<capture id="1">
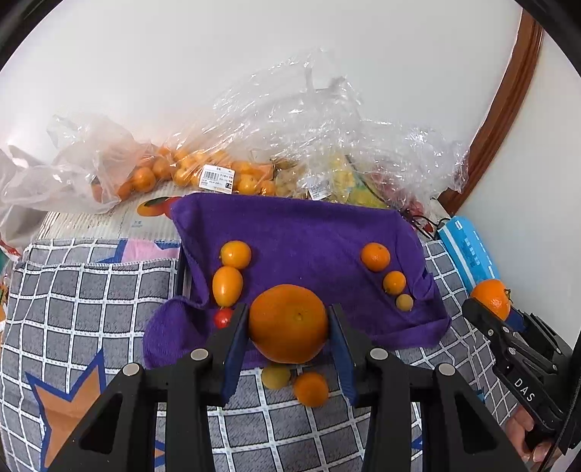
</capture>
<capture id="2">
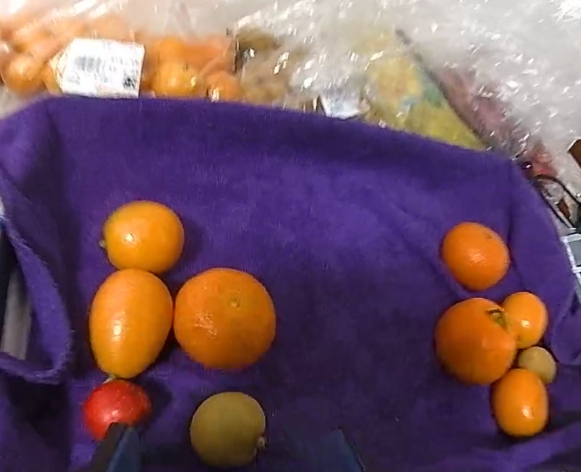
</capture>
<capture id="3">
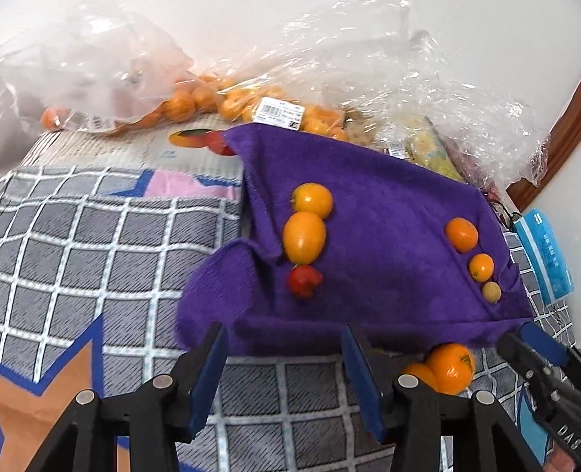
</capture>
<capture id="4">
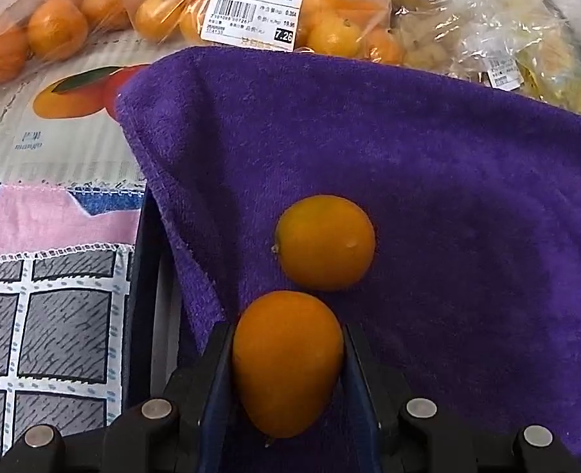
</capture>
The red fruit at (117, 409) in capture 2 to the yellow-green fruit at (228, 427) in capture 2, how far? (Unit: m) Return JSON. {"estimate_m": 0.039}
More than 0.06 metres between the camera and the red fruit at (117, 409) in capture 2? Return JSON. {"estimate": true}
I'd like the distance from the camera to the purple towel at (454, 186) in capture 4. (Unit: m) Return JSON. {"estimate_m": 0.184}
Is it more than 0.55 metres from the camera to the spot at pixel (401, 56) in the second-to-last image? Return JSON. {"estimate": false}
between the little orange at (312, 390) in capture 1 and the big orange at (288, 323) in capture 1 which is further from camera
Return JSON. {"estimate": "little orange"}
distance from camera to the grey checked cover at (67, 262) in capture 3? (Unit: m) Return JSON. {"estimate_m": 0.155}
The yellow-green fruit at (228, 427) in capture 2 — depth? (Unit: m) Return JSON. {"estimate_m": 0.140}
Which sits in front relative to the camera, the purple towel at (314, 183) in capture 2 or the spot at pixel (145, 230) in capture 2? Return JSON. {"estimate": "spot at pixel (145, 230) in capture 2"}
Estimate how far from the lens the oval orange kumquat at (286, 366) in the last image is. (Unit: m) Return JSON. {"estimate_m": 0.095}
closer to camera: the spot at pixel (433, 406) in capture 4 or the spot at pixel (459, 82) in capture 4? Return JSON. {"estimate": "spot at pixel (433, 406) in capture 4"}
